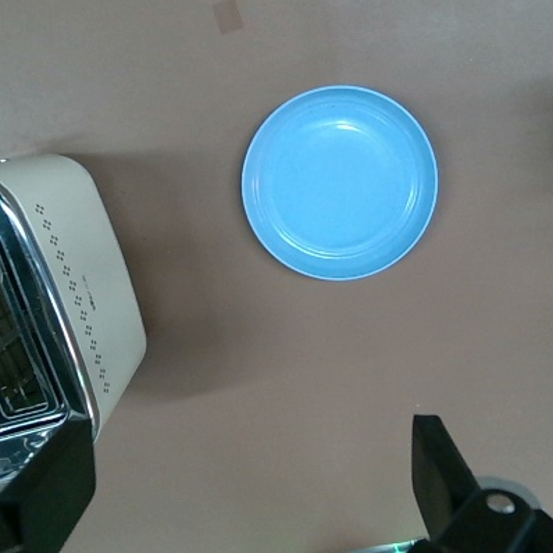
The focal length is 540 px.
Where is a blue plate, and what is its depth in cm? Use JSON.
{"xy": [339, 167], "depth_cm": 55.7}
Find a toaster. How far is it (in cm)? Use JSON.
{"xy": [13, 239], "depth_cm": 38.9}
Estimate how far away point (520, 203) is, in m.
0.577
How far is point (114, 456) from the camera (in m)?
0.628
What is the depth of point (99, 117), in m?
0.549
